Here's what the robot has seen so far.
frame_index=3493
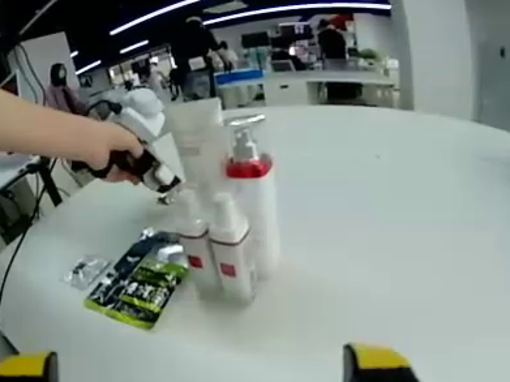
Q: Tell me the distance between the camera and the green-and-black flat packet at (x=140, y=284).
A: 288 millimetres.
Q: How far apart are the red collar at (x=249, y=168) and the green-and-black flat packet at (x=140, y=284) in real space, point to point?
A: 190 millimetres.
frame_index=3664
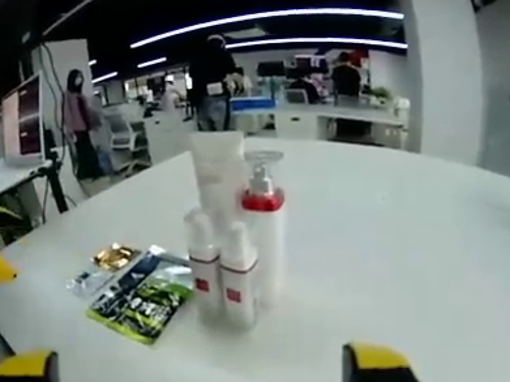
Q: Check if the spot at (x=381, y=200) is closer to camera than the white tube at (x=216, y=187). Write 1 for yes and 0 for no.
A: 0
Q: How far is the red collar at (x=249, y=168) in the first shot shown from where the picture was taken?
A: 236 millimetres.
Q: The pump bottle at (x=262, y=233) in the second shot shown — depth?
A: 254 millimetres.
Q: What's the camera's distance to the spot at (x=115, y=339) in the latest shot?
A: 232 millimetres.
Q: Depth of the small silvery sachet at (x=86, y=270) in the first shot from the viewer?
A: 323 millimetres.
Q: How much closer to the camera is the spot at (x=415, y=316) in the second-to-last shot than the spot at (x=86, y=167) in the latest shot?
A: 2762 millimetres.
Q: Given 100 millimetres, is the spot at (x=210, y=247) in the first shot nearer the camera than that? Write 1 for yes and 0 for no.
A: 0
